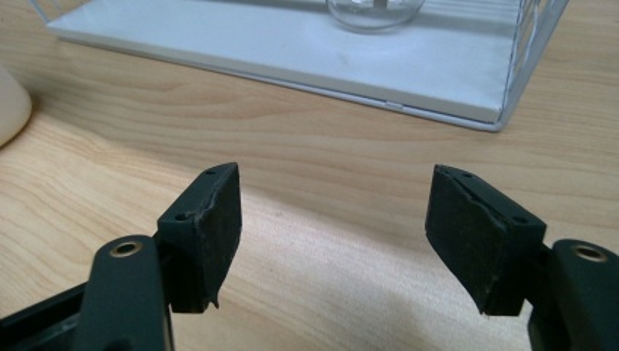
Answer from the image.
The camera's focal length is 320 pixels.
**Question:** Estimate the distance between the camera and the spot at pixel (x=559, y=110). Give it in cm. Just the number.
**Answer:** 17.9

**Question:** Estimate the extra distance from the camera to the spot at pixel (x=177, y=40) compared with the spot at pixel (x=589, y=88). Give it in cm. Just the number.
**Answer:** 6.1

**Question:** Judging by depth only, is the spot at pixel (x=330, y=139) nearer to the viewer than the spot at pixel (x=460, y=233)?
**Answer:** Nope

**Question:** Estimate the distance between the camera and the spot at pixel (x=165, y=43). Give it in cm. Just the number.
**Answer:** 24.8

